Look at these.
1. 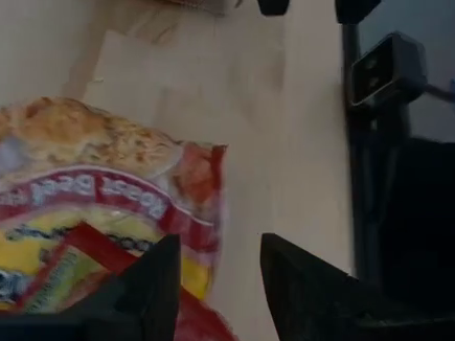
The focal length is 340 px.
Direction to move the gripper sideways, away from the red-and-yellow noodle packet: right.
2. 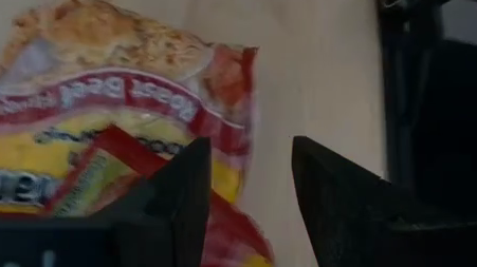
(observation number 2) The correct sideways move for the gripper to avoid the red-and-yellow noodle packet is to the right.
